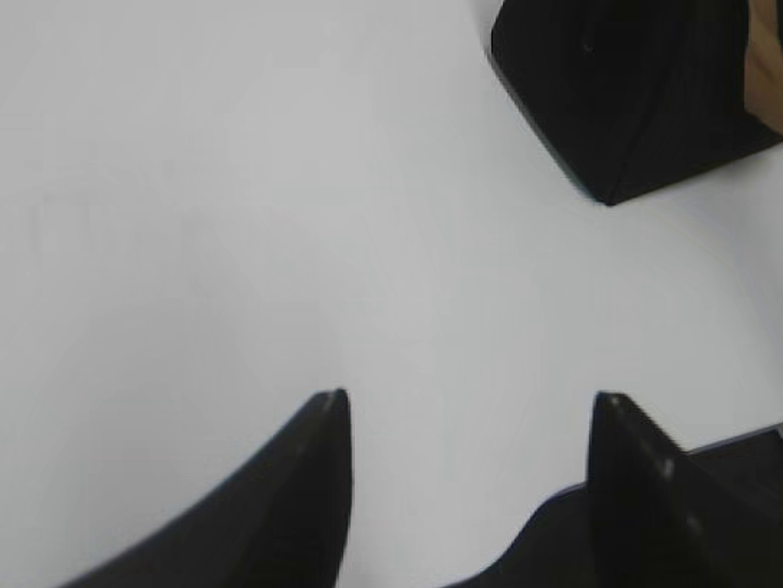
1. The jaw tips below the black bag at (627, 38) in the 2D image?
yes
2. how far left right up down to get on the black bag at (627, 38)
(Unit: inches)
2.9 inches to the right and 2.0 inches up
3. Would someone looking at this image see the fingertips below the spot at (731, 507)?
no
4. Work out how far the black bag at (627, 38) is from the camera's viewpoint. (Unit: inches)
~12.8 inches
